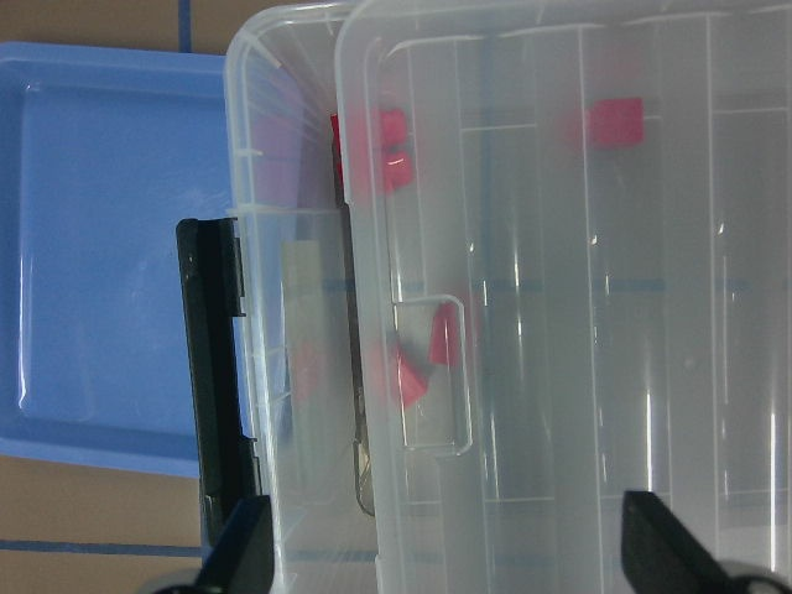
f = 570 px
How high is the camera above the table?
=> It's 46.4cm up.
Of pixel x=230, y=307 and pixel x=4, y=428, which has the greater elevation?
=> It's pixel x=230, y=307.
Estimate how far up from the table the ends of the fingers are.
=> The tips are 31.1cm up.
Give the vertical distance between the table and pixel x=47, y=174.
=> It's 0.0cm up.
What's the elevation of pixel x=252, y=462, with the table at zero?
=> It's 16.4cm up.
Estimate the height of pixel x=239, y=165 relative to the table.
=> Its height is 16.8cm.
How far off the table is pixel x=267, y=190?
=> Its height is 15.0cm.
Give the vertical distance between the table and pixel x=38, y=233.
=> It's 0.0cm up.
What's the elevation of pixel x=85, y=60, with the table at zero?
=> It's 2.1cm up.
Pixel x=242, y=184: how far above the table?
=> Its height is 16.8cm.
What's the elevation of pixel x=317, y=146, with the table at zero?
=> Its height is 4.8cm.
